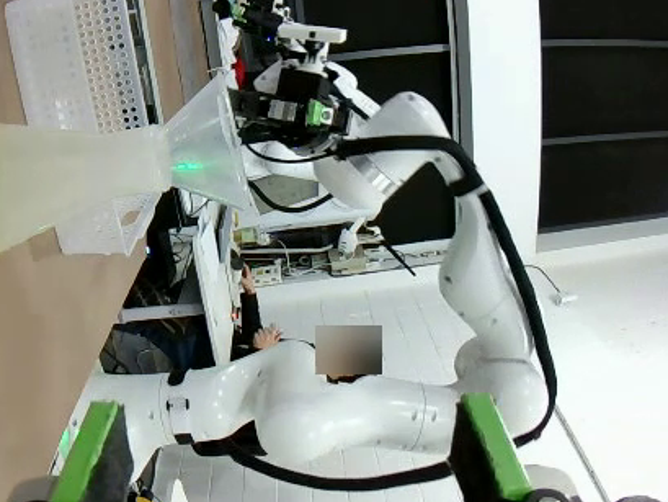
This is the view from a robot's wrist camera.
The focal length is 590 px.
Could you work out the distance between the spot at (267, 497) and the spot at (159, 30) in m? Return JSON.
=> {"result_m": 2.40}
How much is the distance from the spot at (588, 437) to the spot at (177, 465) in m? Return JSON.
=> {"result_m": 2.43}
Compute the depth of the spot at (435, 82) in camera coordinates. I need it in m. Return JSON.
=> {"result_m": 4.55}
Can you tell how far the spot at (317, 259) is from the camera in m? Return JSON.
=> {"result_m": 5.18}
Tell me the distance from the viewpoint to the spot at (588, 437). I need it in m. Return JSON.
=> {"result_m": 3.19}
